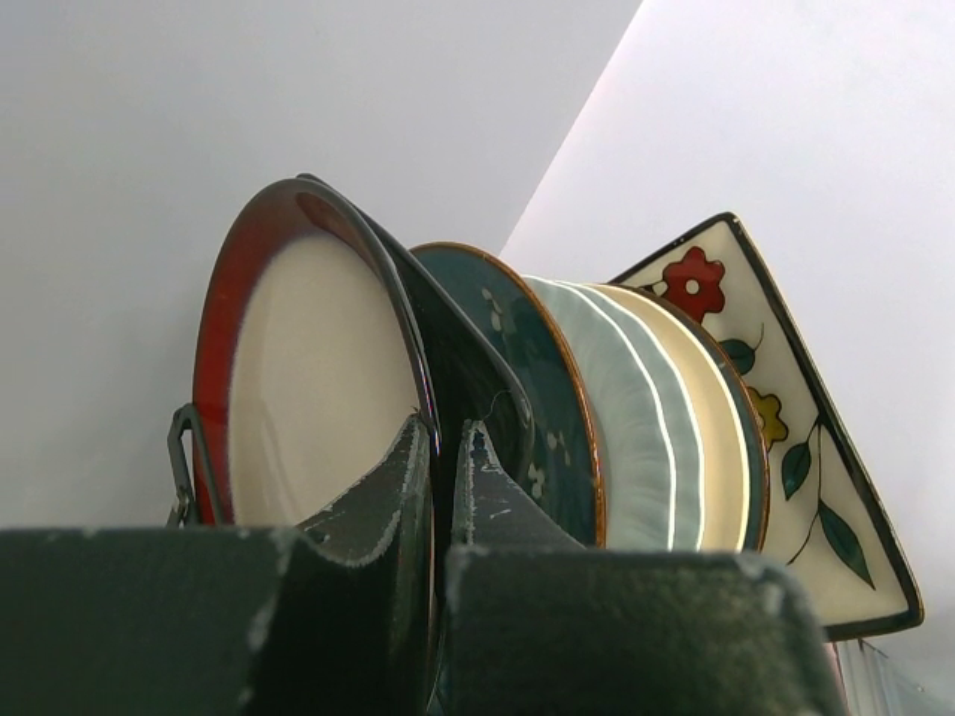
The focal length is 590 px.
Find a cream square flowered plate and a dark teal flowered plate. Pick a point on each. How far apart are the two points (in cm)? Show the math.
Cream square flowered plate: at (830, 530), depth ≈ 26.7 cm
Dark teal flowered plate: at (564, 481), depth ≈ 20.4 cm
Gap in the image plane ≈ 13.8 cm
Depth gap = 26.7 - 20.4 = 6.3 cm
Straight-line distance = √(gap in the image plane² + depth gap²) = √(13.8² + 6.3²) = 15.2 cm
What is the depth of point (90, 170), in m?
0.247
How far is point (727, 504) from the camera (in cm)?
25.3
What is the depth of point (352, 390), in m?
0.197
